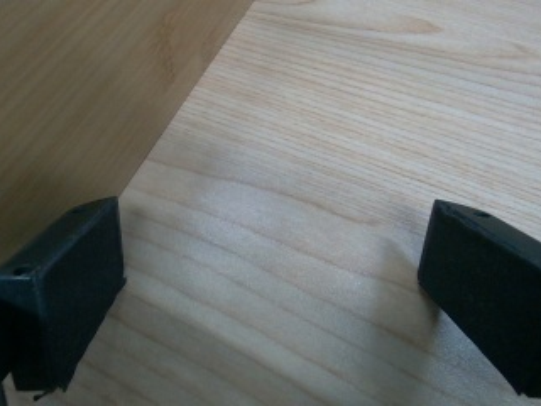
For this photo, is the surface at (415, 192) or the surface at (27, 97) closer to the camera? The surface at (27, 97).
The surface at (506, 148) is how far from the camera? No need to be exact. Write numbers in words. Thirteen centimetres.
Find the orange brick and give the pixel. Can't see any orange brick.
What margin of depth does the surface at (447, 122) have over the box wall at (4, 109)? No need to be exact. Write numbers in words. Seven centimetres.
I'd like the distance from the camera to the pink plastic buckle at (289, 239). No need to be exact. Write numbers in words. Not visible.
